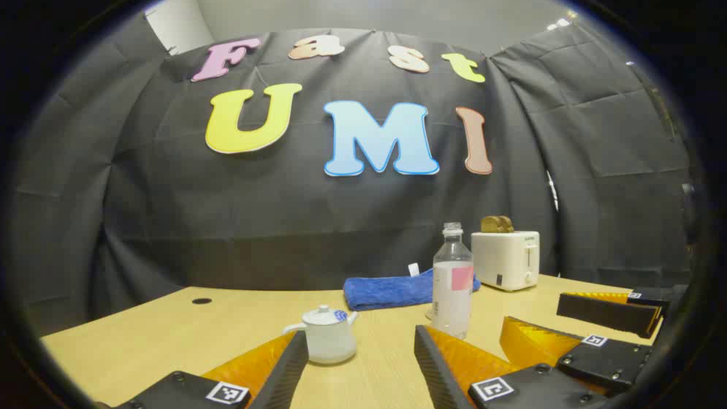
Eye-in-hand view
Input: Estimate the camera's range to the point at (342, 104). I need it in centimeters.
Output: 76.9 cm
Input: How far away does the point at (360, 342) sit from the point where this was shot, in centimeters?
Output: 31.4 cm
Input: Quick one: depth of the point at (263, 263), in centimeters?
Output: 63.8 cm
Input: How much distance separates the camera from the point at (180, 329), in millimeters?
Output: 283 mm
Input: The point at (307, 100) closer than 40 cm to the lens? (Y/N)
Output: N
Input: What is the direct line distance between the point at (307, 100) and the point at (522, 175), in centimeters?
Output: 89.4 cm
